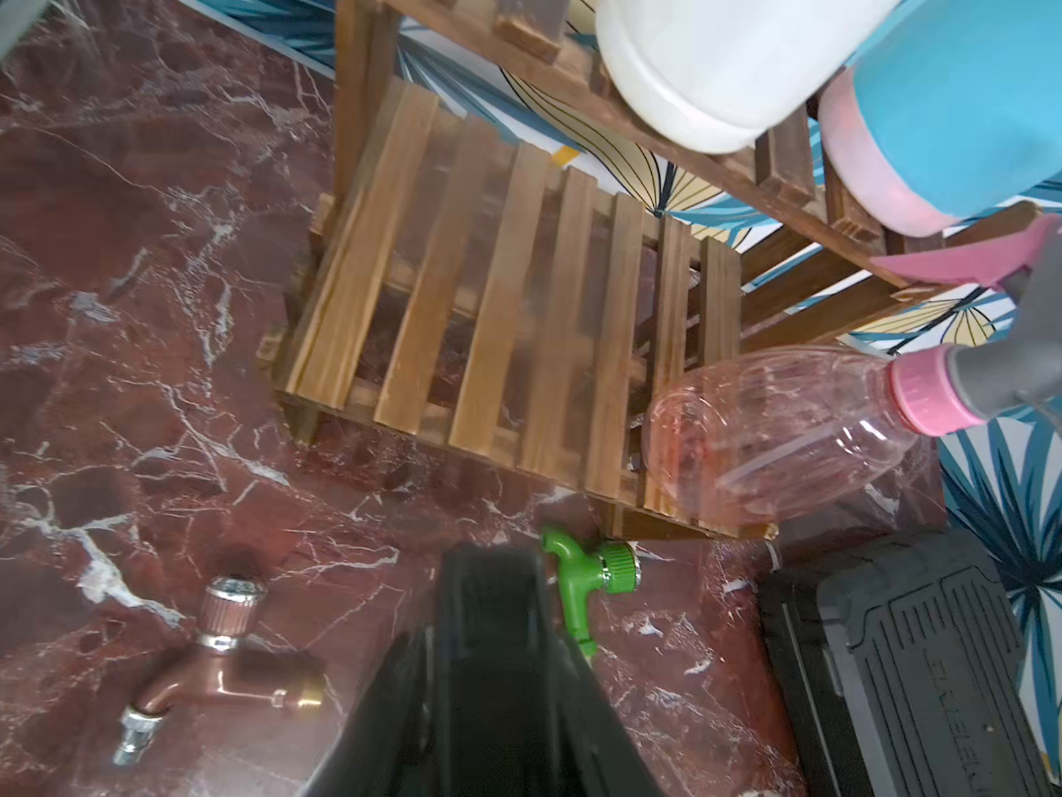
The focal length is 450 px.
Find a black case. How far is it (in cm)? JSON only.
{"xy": [891, 629], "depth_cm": 40.6}
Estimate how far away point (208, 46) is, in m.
0.417
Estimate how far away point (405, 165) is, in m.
0.272
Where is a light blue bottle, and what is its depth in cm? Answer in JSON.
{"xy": [980, 97], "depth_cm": 16.0}
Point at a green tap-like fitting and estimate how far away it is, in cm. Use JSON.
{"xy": [608, 568], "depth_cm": 38.0}
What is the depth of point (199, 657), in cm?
27.9
